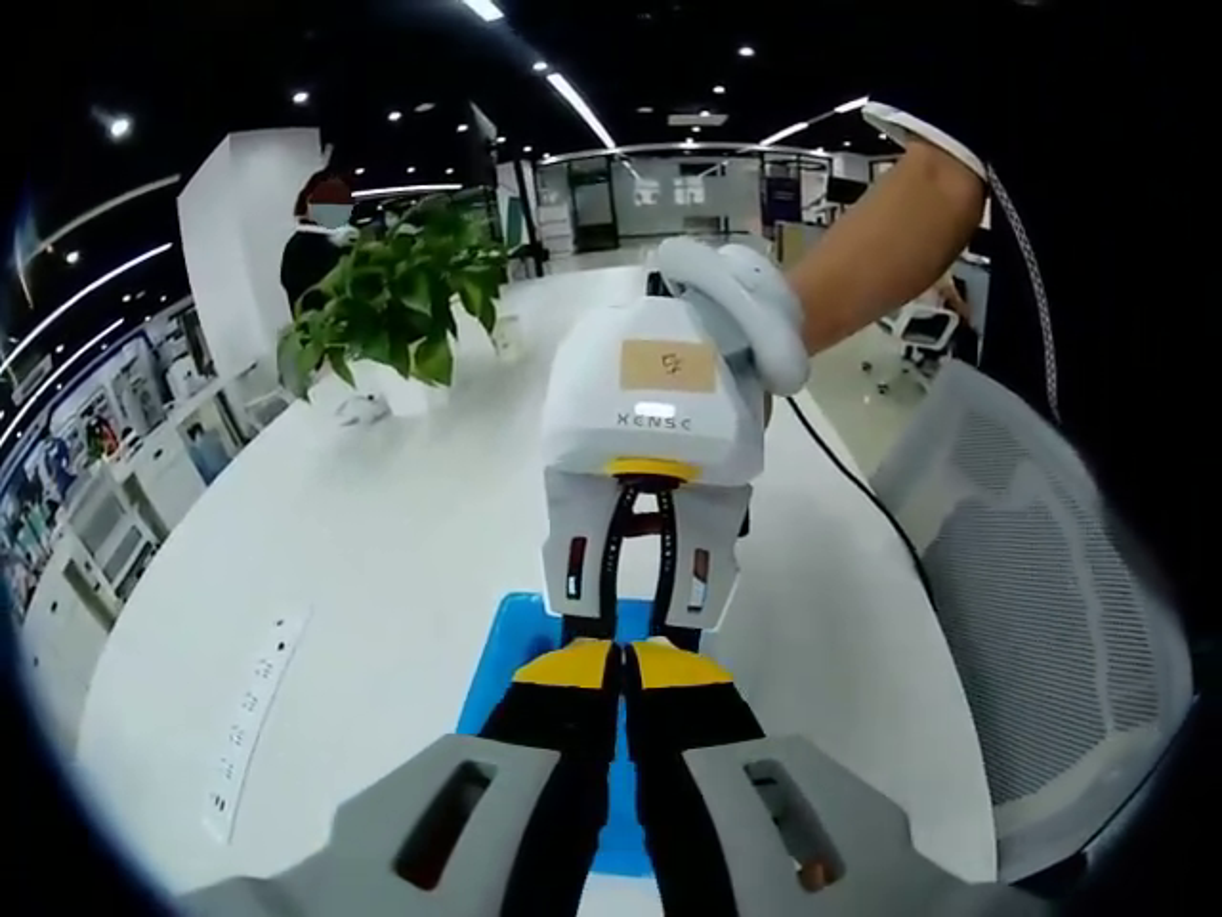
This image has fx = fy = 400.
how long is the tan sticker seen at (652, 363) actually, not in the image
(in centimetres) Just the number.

2.6

